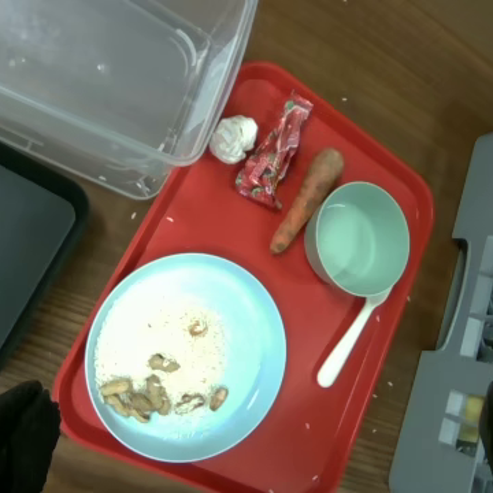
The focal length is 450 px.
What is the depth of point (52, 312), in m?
0.374
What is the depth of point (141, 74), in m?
0.423
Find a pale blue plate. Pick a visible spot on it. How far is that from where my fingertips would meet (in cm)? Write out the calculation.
Where the fingertips would meet: pixel (265, 404), depth ~ 9.5 cm
Pale blue plate: pixel (193, 274), depth ~ 41.6 cm
Forward = object depth - fingertip depth = 41.6 - 9.5 = 32.1 cm
Right of the fingertips ~ -7.0 cm
Down from the fingertips ~ -0.9 cm
Straight-line distance = sqrt(forward**2 + right**2 + down**2) = sqrt(32.1**2 + (-7.0)**2 + (-0.9)**2) = 32.9 cm
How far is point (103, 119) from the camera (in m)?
0.406
